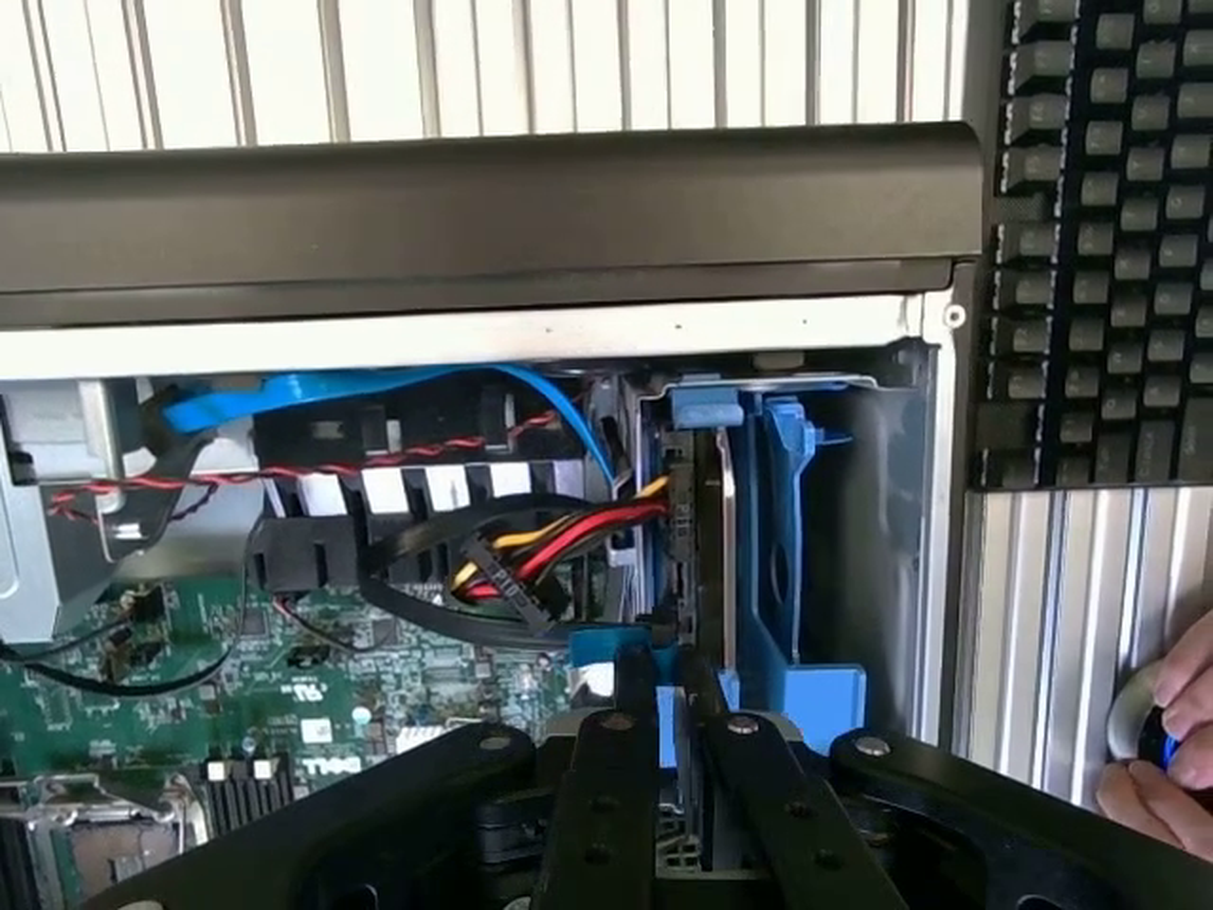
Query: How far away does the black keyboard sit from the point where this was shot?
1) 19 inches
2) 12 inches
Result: 2
